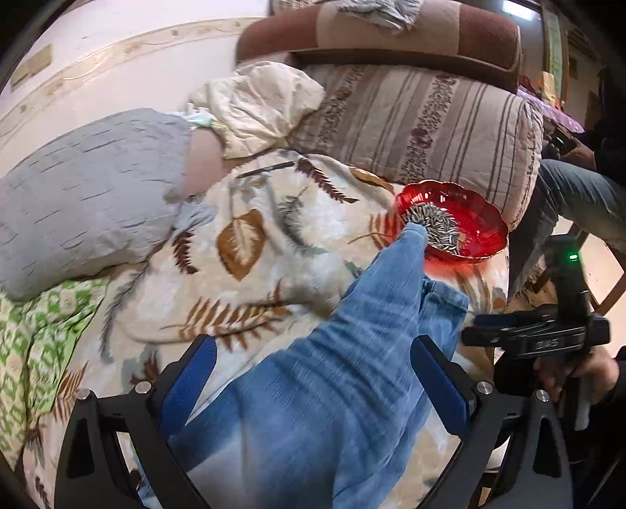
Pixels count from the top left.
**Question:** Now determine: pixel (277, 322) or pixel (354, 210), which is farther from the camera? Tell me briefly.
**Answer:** Looking at pixel (277, 322) and pixel (354, 210), the one further back is pixel (354, 210).

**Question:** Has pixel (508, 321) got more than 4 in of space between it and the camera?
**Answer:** Yes

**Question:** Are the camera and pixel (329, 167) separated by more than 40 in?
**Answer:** No

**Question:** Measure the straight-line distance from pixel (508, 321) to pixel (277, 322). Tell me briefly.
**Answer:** The segment joining pixel (508, 321) and pixel (277, 322) has a length of 10.1 in.

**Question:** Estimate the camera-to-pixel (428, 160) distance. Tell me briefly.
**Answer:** Measured from the camera, pixel (428, 160) is 16.9 in away.

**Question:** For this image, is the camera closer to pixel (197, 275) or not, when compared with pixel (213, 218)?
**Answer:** Yes

